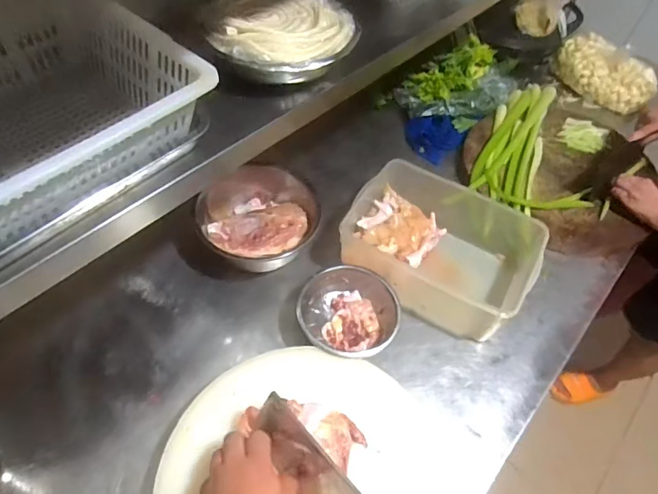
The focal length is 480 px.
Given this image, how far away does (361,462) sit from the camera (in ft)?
2.085

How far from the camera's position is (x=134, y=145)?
0.514 metres

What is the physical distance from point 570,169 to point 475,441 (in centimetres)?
65.7

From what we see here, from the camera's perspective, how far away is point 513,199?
975 millimetres

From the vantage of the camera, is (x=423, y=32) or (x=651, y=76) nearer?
(x=423, y=32)

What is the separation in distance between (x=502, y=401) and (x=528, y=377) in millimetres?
73

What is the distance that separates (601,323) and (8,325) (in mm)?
1483

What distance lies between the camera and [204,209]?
0.864m

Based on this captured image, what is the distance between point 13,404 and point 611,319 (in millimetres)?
1459

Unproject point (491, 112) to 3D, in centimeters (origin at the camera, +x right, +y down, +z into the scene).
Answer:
(39.1, -32.3, 115.2)

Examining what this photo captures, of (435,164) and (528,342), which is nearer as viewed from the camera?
(528,342)

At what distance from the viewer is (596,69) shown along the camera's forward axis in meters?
1.249

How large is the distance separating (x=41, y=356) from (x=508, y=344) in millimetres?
755

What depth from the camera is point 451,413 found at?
2.439 feet

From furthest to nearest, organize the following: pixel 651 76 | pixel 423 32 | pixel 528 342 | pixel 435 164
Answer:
pixel 651 76
pixel 435 164
pixel 423 32
pixel 528 342

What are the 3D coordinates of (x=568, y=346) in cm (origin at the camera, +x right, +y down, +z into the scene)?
(42.1, 17.5, 84.4)

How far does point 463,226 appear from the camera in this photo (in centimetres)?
96.3

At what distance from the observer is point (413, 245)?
91.0 centimetres

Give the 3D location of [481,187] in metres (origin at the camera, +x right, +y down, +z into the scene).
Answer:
(0.317, -0.124, 0.995)

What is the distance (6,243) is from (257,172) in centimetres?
57.4

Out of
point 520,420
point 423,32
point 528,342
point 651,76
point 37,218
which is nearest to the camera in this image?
point 37,218

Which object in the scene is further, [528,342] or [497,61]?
[497,61]

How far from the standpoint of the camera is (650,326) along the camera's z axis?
1.301 metres
